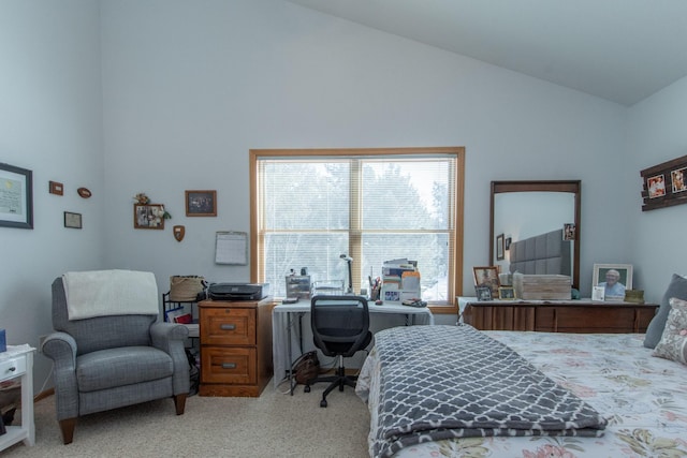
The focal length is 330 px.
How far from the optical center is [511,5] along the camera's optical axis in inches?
91.7

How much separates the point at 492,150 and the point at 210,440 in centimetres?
330

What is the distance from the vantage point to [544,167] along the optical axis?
315cm

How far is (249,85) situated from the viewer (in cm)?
329

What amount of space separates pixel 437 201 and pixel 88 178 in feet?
11.2

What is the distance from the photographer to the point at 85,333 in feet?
8.13

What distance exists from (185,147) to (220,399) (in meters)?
2.39

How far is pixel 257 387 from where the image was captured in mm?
2758

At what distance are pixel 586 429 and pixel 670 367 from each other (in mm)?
1006

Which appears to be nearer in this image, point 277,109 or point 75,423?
point 75,423

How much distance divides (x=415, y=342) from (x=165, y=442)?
5.67ft

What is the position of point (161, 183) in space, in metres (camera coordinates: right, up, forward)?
(-1.85, 0.46, 3.35)

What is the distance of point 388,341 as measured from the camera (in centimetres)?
193

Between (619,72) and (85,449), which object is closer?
(85,449)

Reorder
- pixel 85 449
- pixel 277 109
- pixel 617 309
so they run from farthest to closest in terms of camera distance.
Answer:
1. pixel 277 109
2. pixel 617 309
3. pixel 85 449

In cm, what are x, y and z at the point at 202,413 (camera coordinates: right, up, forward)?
(-106, -139, 248)

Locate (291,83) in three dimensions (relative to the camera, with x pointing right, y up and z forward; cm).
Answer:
(-52, 145, 327)

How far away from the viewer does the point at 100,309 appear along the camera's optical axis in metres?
2.54

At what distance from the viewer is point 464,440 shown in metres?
0.99

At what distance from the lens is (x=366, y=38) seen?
3.22m

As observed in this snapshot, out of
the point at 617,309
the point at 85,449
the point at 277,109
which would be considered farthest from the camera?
the point at 277,109

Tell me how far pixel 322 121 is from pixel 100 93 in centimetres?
228
